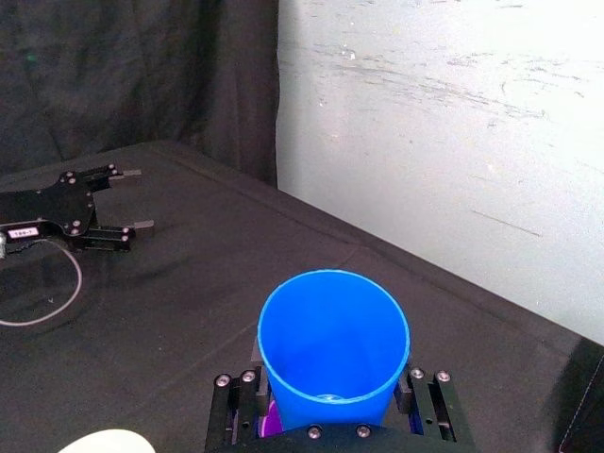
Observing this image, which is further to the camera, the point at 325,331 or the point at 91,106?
the point at 91,106

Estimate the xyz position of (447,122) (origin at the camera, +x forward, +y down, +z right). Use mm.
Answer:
(650, -194, 250)

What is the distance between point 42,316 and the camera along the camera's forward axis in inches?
14.96

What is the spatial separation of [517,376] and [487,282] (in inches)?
16.09

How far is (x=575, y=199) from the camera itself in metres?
0.550

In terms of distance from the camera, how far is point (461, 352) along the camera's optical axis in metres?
0.350

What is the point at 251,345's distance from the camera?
13.93 inches

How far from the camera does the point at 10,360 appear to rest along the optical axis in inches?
13.19

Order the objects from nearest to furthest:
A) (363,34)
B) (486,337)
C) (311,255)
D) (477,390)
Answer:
(477,390) < (486,337) < (311,255) < (363,34)

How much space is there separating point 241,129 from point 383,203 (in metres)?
0.380

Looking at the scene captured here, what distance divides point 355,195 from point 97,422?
2.266 ft

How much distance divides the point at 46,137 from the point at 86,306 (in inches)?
18.50

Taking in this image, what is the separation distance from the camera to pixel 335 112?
2.707 ft

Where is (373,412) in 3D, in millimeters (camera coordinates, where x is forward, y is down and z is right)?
(141, 69, 26)

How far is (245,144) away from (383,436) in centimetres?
84.2

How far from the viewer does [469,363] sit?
0.339 m

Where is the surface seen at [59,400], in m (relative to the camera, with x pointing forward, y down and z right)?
(0.303, 0.138, -0.202)

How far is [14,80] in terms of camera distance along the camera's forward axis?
2.071ft

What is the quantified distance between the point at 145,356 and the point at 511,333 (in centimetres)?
35.5

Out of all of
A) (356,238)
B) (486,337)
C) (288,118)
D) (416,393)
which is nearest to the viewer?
(416,393)

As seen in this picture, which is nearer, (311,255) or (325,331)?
(325,331)

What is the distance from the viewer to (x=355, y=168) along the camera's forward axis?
841mm

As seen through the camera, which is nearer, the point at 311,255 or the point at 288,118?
the point at 311,255
